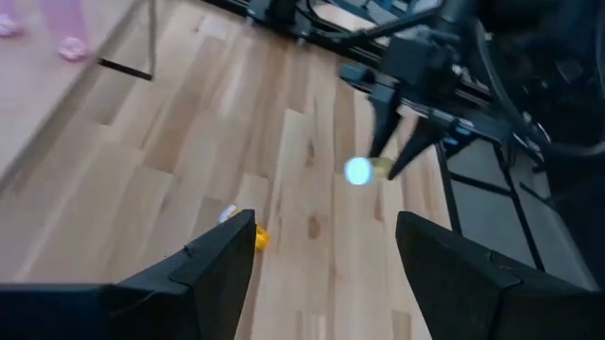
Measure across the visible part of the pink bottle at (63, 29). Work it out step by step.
Actual size ≈ 2.5 cm
Edges: (51, 32), (85, 26)
Size in pixels = √((85 - 51)² + (32 - 26)²) = 35 px
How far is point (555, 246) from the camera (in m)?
1.887
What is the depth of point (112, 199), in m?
0.344
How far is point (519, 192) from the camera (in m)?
2.037
